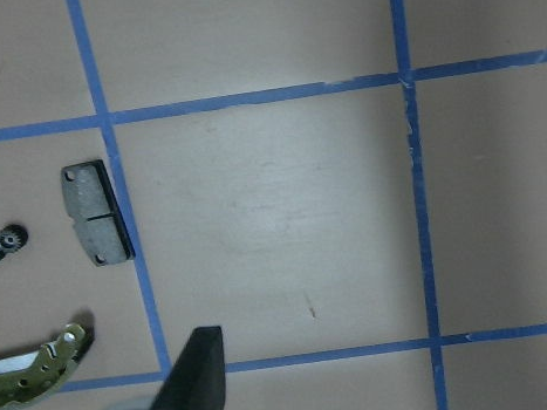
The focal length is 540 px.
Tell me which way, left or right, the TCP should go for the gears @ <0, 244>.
Left
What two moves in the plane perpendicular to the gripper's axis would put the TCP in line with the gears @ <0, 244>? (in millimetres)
Left by 296 mm and down by 59 mm
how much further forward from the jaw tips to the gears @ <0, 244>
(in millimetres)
276 mm
